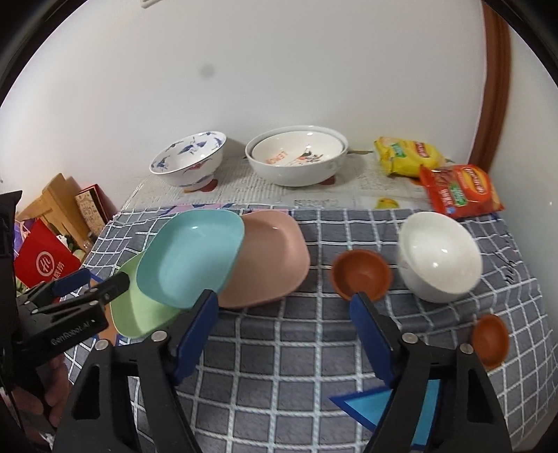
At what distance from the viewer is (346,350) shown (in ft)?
0.629

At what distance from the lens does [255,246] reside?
30.4cm

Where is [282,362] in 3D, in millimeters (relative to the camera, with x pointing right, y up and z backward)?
(3, -141, -192)

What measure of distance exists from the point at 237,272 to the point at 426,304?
248 mm

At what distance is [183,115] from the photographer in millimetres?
453

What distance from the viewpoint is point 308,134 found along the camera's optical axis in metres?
0.454

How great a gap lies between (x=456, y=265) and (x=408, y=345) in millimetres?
235

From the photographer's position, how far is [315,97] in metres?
0.415

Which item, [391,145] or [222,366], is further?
[391,145]

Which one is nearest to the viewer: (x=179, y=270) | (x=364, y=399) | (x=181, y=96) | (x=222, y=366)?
(x=364, y=399)

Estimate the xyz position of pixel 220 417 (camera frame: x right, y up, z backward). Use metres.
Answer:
(-0.063, -0.196, -0.151)

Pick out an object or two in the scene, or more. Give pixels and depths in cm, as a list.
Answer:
- small brown bowl (362, 273): 24.6 cm
- white bowl (438, 256): 23.2 cm
- pink plate (269, 258): 28.8 cm

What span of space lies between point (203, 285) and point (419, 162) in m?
0.445

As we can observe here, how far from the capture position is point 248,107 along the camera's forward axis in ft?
1.453

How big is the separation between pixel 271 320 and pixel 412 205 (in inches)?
11.79

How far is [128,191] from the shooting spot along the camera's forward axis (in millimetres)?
618

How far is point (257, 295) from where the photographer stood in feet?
0.805
